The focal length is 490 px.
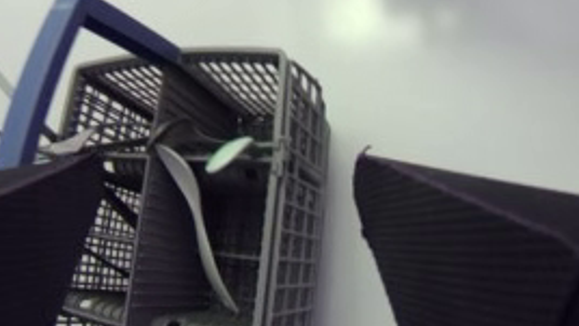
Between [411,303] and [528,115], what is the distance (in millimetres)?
278

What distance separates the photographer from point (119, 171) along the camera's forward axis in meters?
0.304

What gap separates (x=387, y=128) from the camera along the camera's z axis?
35.0 cm

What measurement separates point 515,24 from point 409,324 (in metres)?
0.312

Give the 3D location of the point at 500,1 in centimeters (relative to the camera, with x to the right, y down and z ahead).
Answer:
(16.6, -11.5, 33.9)

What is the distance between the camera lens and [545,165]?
30.8 cm

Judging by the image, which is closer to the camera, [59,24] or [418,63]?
[59,24]

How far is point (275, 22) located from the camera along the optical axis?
39.6 cm

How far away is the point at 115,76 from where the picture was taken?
0.304 meters

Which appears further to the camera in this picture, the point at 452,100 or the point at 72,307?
the point at 452,100

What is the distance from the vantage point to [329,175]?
0.356 meters

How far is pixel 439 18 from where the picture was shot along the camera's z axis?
1.157 feet

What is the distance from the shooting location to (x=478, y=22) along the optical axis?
34.2 cm

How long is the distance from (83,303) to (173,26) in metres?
0.262

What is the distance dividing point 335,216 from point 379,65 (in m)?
0.116

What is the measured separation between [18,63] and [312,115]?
37.7cm

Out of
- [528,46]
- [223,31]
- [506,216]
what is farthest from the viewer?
[223,31]

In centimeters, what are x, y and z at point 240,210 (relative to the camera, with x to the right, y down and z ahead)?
(-3.4, 3.5, 35.0)

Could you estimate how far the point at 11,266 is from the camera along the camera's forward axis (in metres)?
0.066

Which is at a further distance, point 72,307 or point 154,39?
point 72,307

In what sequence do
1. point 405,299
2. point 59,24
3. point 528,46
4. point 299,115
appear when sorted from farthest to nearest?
1. point 528,46
2. point 299,115
3. point 59,24
4. point 405,299

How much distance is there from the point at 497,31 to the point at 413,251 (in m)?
0.305

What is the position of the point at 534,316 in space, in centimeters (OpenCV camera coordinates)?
(3.0, 2.1, 5.4)
